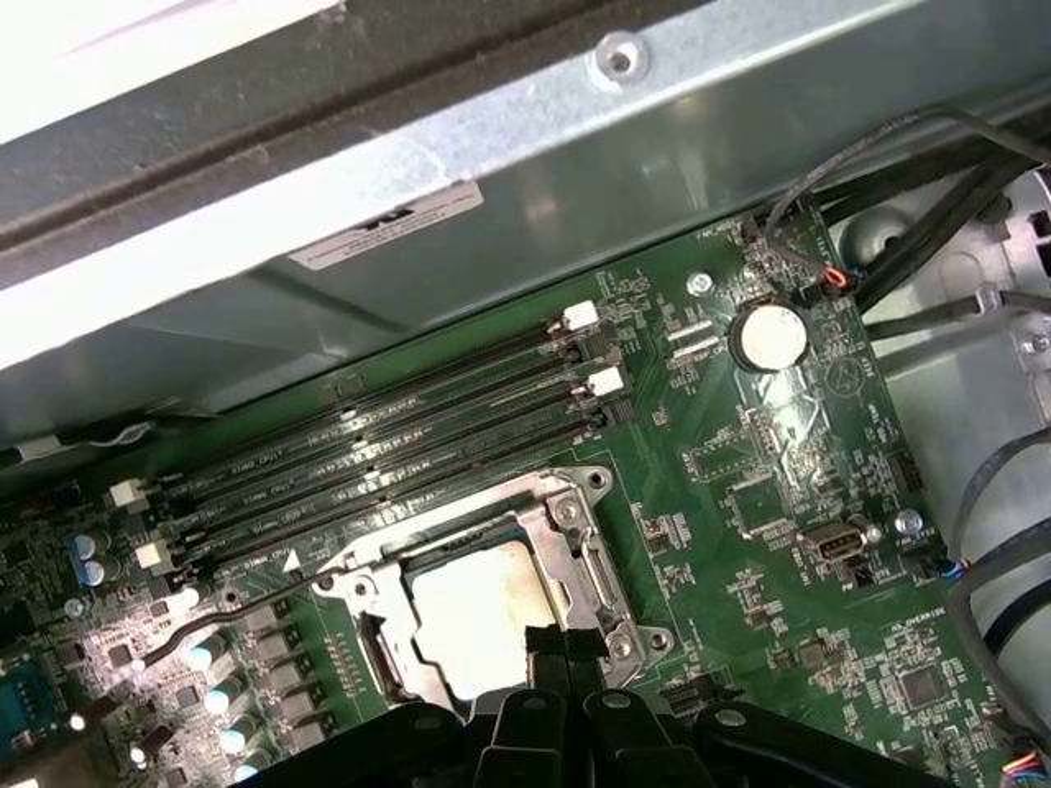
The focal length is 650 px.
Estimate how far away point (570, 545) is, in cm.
20.3
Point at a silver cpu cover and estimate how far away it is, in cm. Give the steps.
Location: (444, 590)
Edges: (367, 656), (613, 564)
Size in the image = sqrt((613 - 367)^2 + (656 - 564)^2) = 263 px
Physical size ≈ 8.3 cm
Depth = focal length * physical size / size in the image = 650 * 8.3 / 263 = 20.5 cm
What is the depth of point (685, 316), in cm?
20.5
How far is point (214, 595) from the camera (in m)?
0.212
